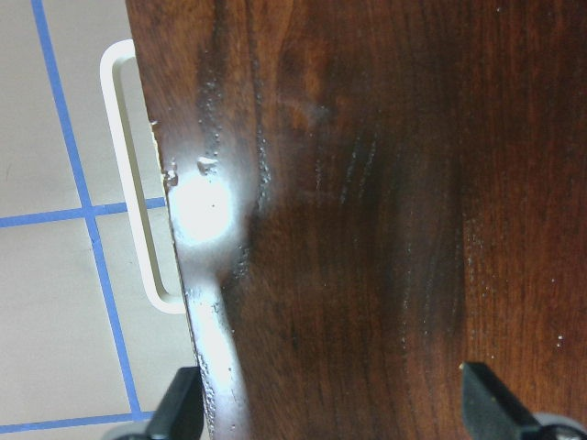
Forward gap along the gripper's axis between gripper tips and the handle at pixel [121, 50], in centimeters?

9.6

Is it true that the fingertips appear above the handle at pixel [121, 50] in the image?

no

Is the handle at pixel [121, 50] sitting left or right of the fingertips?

left

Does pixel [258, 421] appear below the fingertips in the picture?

yes

